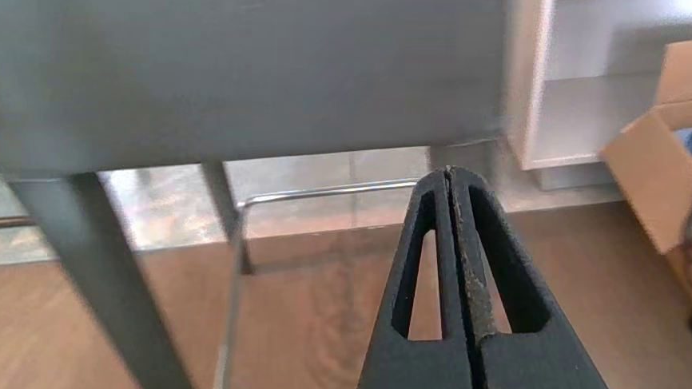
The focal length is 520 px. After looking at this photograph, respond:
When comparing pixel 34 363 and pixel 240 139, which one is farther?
pixel 34 363

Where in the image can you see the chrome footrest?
(326,191)

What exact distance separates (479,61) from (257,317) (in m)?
0.742

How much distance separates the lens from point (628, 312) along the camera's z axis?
84.5 cm

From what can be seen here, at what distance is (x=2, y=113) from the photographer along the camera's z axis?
0.361 metres

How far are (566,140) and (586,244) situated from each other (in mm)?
224

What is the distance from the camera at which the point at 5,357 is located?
3.167 feet

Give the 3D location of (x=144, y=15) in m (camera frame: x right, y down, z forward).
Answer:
(-0.117, -0.105, 0.318)

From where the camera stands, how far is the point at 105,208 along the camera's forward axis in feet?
1.491

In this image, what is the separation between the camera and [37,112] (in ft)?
1.179

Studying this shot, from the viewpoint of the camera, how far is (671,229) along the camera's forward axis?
0.752m

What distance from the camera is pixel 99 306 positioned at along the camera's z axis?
48.2 cm

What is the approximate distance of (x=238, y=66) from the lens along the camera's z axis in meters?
0.336

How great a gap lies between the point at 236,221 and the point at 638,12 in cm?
102.9

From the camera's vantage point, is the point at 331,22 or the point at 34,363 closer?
the point at 331,22

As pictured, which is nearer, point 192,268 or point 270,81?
point 270,81

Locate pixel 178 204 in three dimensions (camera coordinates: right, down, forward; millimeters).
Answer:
(-380, 23, 1240)

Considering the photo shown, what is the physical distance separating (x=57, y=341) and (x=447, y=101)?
0.916 meters
